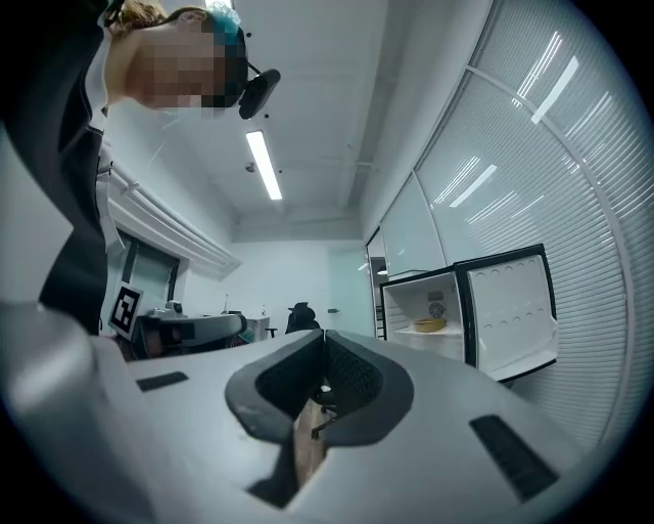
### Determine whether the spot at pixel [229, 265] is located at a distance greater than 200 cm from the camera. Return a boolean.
True

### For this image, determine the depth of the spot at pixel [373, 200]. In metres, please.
2.695

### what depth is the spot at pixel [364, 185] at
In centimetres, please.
306.9

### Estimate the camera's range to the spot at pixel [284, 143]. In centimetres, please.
216.1

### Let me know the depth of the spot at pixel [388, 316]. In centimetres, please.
75.4

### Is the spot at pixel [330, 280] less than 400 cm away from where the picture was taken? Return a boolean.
True

